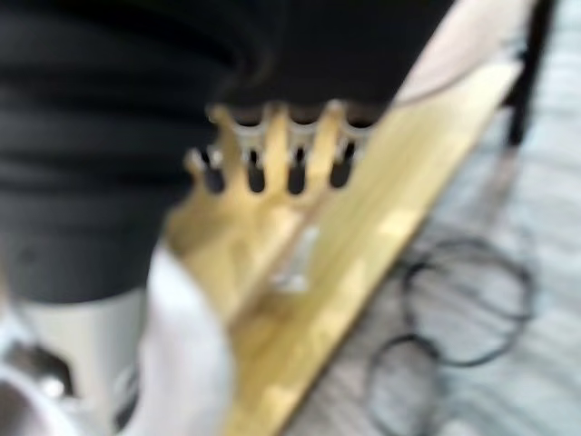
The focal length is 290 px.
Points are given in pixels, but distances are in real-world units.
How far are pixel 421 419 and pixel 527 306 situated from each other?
7.23 inches

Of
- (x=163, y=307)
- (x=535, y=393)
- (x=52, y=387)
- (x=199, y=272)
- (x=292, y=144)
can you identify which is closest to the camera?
(x=52, y=387)

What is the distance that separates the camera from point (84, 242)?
6.7 cm

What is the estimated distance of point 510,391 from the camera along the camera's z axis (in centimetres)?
31.7

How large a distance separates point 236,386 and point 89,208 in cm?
39.0

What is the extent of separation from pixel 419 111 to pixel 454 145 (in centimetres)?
7.5

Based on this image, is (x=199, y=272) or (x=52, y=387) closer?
(x=52, y=387)

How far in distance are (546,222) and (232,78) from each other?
0.45 metres

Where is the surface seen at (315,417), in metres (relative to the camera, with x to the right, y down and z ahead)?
(0.055, 0.270, 0.416)

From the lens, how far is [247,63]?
63 mm

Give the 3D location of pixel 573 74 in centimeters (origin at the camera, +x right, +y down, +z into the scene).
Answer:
(41.6, -21.9, 39.4)

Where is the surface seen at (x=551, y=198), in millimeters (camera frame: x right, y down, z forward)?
(345, -41, 359)

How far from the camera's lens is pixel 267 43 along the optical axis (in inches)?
2.41

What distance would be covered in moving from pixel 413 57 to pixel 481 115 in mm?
333

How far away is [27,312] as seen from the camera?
0.07 meters

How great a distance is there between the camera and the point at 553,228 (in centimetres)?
34.8

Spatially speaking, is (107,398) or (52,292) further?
(107,398)

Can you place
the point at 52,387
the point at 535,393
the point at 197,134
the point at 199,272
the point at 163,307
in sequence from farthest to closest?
the point at 535,393 → the point at 199,272 → the point at 163,307 → the point at 52,387 → the point at 197,134

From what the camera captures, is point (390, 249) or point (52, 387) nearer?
point (52, 387)

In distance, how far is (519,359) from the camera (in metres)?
0.32

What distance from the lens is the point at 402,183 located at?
36.0 cm

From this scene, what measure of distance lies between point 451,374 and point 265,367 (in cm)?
22.9

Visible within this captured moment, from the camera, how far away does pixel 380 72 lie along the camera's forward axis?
8.0 centimetres
